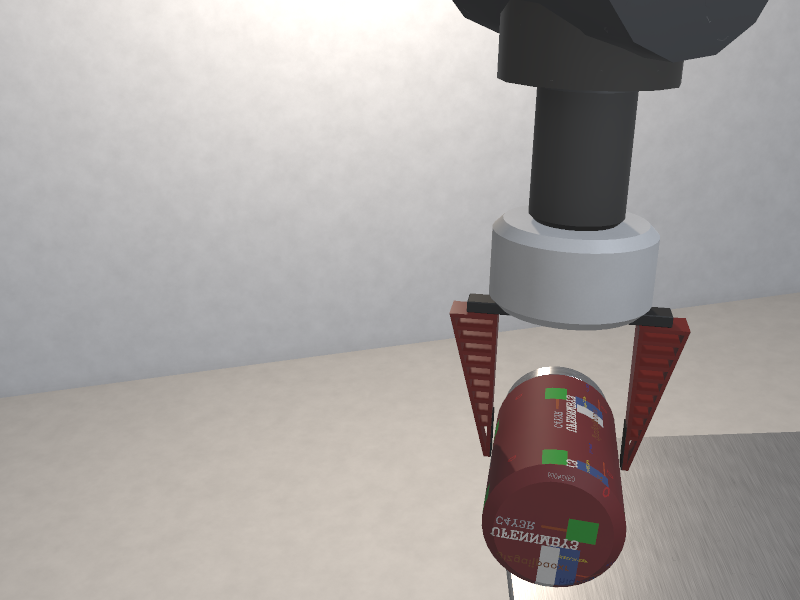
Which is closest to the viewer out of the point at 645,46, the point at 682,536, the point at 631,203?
the point at 645,46

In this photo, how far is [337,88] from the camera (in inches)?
109.24

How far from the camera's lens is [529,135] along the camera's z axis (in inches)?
115.80

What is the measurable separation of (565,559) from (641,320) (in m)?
0.12

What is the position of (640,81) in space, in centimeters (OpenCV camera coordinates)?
(10.2, -9.3, 38.3)

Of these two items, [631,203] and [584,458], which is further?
[631,203]

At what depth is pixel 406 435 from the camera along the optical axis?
2.64 meters

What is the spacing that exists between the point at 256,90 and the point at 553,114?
2443 millimetres

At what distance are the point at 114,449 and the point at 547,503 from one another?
245.0 centimetres

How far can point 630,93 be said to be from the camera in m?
0.41

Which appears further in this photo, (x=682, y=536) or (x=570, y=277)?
(x=682, y=536)

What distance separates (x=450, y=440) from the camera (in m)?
2.61

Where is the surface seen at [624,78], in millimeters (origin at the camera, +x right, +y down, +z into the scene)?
(95, -93, 380)

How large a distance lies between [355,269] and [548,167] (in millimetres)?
2617

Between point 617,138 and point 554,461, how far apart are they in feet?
0.50

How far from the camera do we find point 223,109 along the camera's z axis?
8.995 feet

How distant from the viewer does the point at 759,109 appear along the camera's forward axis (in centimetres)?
304.3

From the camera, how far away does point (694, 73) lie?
2952 mm

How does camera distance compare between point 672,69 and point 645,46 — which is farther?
point 672,69

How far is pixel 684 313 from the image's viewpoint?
3.27m

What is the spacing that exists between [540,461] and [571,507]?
2.5 cm

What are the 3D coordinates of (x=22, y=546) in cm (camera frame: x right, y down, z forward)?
(-95.9, 62.6, 228.5)

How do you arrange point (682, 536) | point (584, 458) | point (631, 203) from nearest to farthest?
point (584, 458)
point (682, 536)
point (631, 203)
